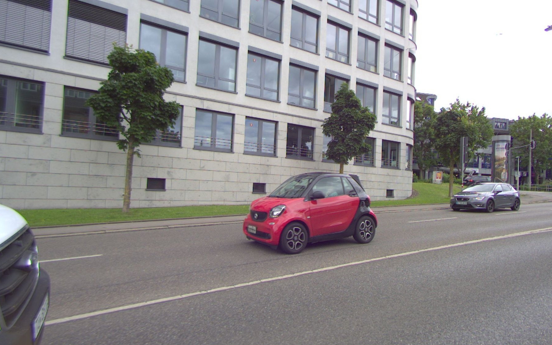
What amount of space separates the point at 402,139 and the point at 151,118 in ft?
60.4

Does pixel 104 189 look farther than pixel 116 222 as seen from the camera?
Yes

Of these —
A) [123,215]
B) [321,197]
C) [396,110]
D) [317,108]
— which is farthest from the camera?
[396,110]

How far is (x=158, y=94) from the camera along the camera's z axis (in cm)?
1193

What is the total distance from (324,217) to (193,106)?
36.6 feet

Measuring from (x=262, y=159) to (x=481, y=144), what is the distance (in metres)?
47.6

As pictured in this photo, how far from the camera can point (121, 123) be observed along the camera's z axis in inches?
544

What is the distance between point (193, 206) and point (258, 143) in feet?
18.5

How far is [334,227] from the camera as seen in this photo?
6188 millimetres

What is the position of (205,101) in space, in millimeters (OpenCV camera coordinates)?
(-3612, -3525, 15699)

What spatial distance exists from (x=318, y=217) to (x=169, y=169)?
34.9 feet

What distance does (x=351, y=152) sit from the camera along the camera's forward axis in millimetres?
16852

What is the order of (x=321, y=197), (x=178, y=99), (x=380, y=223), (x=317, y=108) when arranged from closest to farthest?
(x=321, y=197)
(x=380, y=223)
(x=178, y=99)
(x=317, y=108)

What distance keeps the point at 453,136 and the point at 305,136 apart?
10360mm

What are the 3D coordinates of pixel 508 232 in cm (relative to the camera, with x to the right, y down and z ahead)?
(595, 149, 758)

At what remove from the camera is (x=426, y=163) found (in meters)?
48.6

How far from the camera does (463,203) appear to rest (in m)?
15.1

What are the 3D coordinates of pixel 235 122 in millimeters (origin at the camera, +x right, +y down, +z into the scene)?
(-2163, -2602, 16448)

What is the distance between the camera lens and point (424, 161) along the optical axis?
48716mm

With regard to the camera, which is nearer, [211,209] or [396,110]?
[211,209]

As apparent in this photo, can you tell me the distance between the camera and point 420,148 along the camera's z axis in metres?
49.2

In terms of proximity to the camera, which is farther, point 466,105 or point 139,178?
point 466,105

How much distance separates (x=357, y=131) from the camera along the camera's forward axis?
51.9 feet
